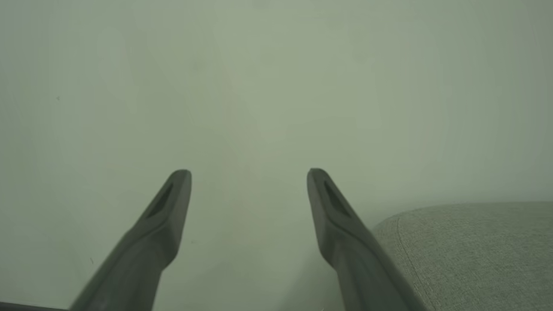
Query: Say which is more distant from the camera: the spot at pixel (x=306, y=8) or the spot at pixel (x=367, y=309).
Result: The spot at pixel (x=306, y=8)
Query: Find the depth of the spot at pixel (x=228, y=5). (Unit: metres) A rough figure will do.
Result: 0.30 meters
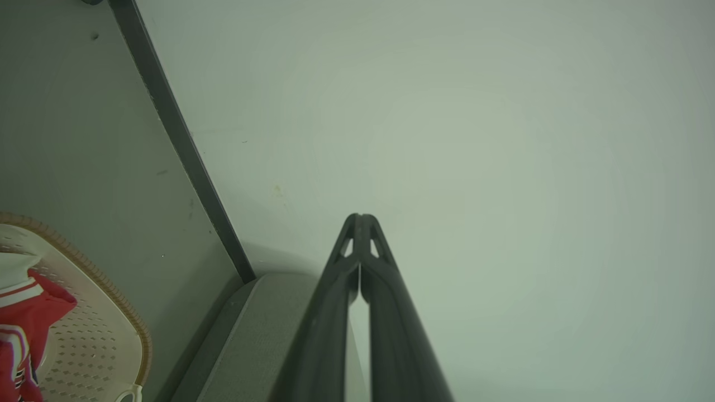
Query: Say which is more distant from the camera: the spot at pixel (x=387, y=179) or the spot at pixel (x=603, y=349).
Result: The spot at pixel (x=603, y=349)
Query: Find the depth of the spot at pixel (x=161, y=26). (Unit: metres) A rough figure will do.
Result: 0.47 meters
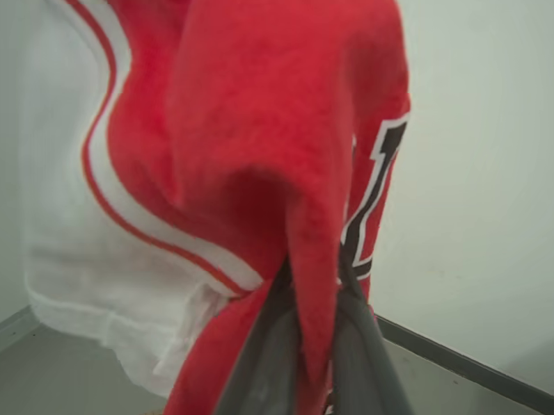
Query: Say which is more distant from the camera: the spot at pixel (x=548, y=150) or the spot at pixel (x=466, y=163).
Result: The spot at pixel (x=466, y=163)
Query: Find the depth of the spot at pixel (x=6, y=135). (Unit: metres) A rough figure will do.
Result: 0.61 meters
